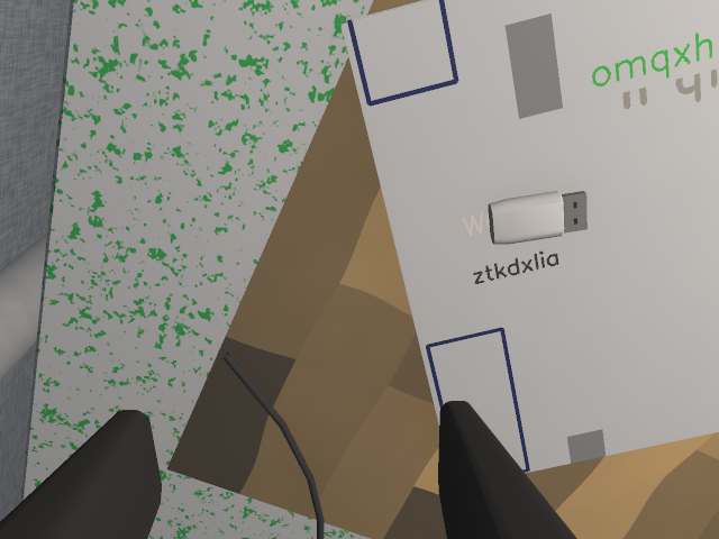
Tell me how far into the scene the plug seen at column 537, row 217 sits, measured from the camera. (in inches) Digits only.

9.0

What's the camera depth reading for the book seen at column 564, row 124 (inches)? Digits only.

8.9

Estimate the camera's range to pixel column 545, row 81. (in inches) Digits only.

8.6

Say the depth of pixel column 542, row 211. (in inches) Digits only.

9.0

Camera-to-pixel column 239, row 0 range (inches)? Digits only.

9.0

What's the distance to pixel column 126, row 240 from the camera position (inches)? Digits only.

10.4

